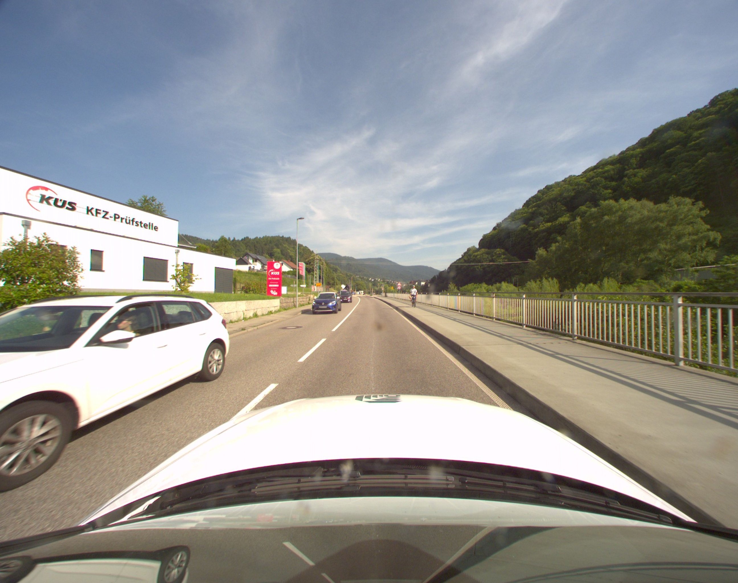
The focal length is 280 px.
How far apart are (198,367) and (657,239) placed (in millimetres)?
87621

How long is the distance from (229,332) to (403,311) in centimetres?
1429

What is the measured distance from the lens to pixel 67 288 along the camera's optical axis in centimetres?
810

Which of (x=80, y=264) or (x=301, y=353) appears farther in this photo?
(x=80, y=264)

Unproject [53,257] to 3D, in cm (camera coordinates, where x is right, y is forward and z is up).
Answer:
(-899, 774, 89)

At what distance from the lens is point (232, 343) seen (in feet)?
18.0

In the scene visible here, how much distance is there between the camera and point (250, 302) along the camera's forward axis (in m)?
15.8

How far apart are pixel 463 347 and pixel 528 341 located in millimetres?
1861

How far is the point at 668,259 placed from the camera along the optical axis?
59.5 metres

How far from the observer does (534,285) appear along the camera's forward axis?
41508mm

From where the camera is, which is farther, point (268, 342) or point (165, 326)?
point (268, 342)

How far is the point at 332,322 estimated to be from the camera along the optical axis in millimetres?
13915

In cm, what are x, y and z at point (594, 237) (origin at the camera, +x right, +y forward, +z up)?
(6210, 7793, 1446)

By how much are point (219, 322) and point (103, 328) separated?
1.63m

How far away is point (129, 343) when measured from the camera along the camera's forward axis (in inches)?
130

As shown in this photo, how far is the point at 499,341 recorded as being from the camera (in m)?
7.00

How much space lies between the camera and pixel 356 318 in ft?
51.1

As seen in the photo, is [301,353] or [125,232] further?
[125,232]

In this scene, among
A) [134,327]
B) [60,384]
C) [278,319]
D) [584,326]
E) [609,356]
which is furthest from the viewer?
[278,319]

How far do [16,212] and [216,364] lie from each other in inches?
739

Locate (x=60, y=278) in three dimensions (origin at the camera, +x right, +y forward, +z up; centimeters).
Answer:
(-880, 774, 30)

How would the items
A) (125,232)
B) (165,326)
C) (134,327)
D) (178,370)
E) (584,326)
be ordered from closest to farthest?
(134,327), (165,326), (178,370), (584,326), (125,232)

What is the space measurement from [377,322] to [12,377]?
11.6 m
